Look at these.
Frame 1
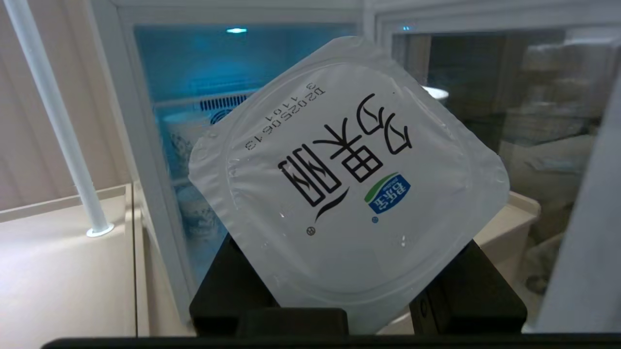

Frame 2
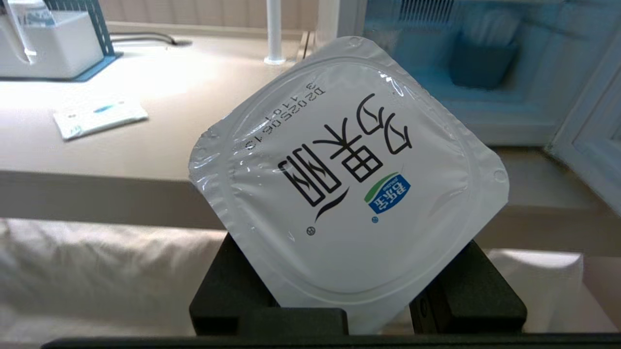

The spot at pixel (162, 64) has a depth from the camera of seventy-four centimetres.
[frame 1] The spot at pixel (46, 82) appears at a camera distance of sixty centimetres.
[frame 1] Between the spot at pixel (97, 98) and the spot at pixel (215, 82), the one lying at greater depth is the spot at pixel (97, 98).
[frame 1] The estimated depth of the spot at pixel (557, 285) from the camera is thirty-one centimetres.
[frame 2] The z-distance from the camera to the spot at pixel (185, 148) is forty-six centimetres.
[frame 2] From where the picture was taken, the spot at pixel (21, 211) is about forty-six centimetres away.
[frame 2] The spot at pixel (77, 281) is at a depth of seventy-two centimetres.
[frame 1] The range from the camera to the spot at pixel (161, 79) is fifty-five centimetres.
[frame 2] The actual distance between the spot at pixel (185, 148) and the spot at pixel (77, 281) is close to fifty-three centimetres.
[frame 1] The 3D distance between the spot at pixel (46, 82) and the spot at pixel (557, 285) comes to eighty-six centimetres.
